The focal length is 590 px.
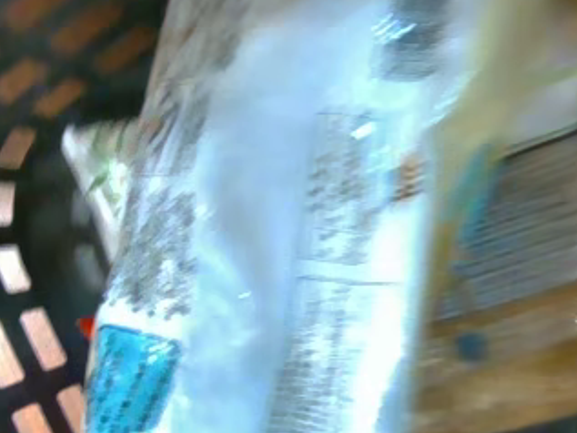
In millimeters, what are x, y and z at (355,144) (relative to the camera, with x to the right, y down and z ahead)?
(18, -19, 156)

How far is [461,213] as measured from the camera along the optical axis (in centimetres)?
15.2

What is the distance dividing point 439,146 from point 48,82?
0.151m

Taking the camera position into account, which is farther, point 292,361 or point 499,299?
point 499,299

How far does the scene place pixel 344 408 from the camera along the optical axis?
0.459 ft

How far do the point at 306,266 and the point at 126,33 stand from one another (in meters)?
0.124

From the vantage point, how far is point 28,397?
0.211 m

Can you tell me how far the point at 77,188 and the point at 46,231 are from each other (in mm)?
23

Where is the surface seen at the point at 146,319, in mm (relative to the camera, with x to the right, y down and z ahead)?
(-41, 29, 168)

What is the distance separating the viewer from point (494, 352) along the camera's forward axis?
181mm

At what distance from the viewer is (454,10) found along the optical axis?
0.156m

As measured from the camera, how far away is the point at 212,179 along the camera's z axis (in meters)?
0.173

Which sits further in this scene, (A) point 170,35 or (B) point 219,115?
(A) point 170,35

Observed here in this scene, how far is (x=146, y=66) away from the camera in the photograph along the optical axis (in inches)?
9.44

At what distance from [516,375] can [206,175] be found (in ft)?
0.371

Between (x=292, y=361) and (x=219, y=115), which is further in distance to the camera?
(x=219, y=115)

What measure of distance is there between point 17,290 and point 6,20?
0.327 feet

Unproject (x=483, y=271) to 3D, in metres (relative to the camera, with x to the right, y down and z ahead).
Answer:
(0.059, 0.017, 0.180)

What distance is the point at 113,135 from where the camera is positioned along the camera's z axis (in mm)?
227

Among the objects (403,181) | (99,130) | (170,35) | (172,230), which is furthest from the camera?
(99,130)

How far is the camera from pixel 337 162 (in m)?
0.157

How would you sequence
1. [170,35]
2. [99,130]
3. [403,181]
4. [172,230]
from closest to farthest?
[403,181] → [172,230] → [170,35] → [99,130]

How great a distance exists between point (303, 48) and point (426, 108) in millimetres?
43
